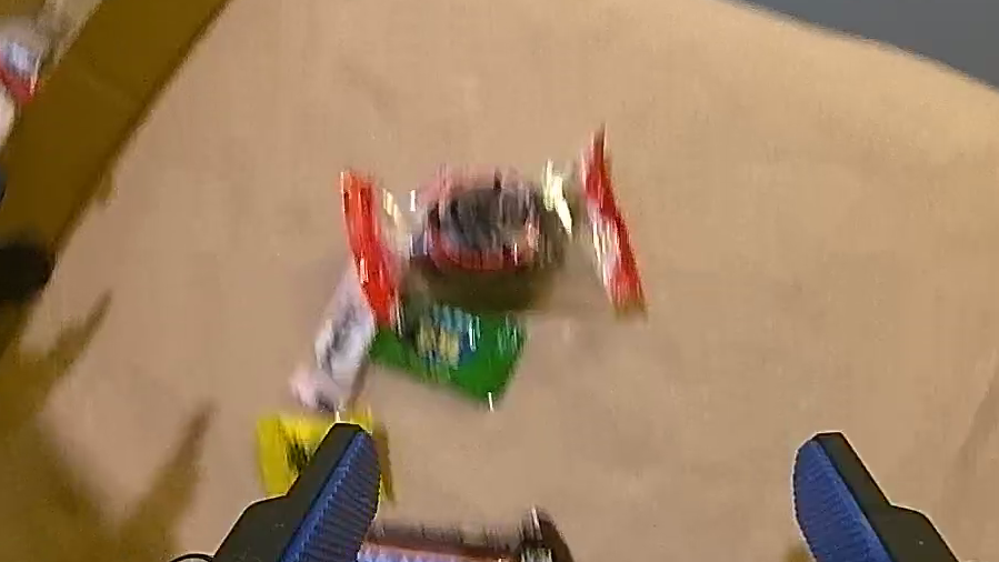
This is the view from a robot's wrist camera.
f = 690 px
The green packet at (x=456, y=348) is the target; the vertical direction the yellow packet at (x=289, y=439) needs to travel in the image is up.
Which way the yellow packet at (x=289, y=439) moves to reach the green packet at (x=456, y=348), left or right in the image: right.
